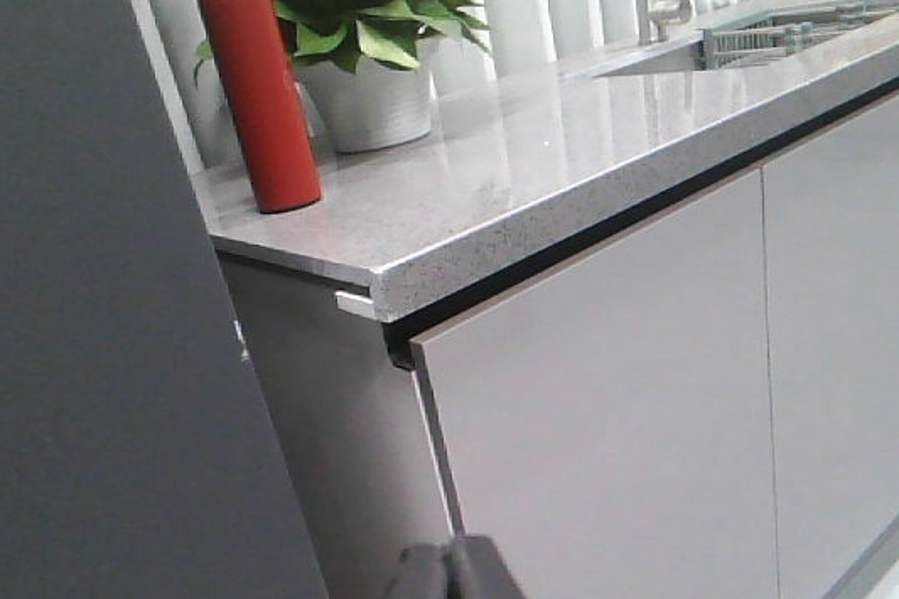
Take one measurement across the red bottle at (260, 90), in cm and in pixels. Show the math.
True size ~ 6.7 cm
Edge pixels: (228, 99), (294, 81)
Apparent size = sqrt((294 - 228)**2 + (99 - 81)**2) = 68 px
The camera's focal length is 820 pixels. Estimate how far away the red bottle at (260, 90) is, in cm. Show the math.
Depth = focal length * true size / apparent size = 820 * 6.7 / 68 = 80.8 cm
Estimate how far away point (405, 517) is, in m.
0.79
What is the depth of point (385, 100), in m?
1.05
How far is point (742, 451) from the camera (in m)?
1.03
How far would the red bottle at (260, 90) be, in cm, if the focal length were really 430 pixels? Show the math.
Depth = focal length * true size / apparent size = 430 * 6.7 / 68 = 42.4 cm
